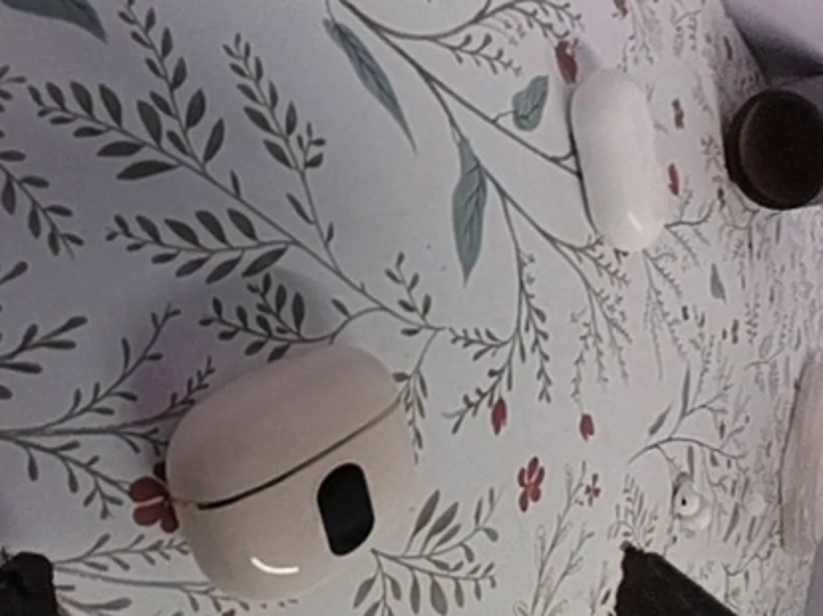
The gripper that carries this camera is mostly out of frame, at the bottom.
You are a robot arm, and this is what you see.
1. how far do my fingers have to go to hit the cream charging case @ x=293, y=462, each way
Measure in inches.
left: 0.3 in, up: 0.2 in and forward: 1.0 in
